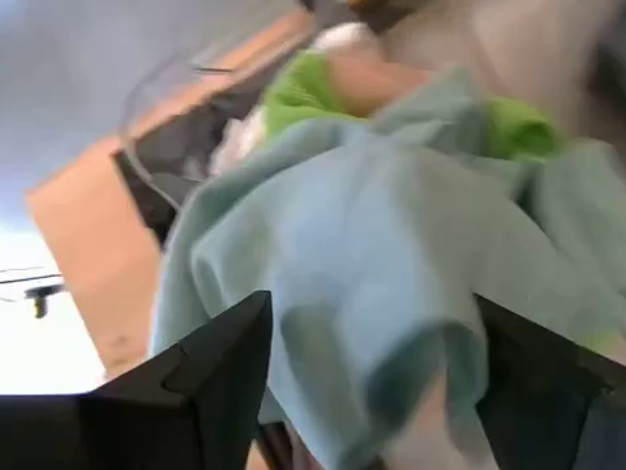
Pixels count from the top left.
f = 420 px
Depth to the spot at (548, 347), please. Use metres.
approx. 0.072 metres
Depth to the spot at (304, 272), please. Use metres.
approx. 0.108 metres
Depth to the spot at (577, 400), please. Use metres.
approx. 0.060 metres
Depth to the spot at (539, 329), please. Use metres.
approx. 0.081 metres
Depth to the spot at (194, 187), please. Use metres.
approx. 0.312 metres
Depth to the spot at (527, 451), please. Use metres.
approx. 0.073 metres
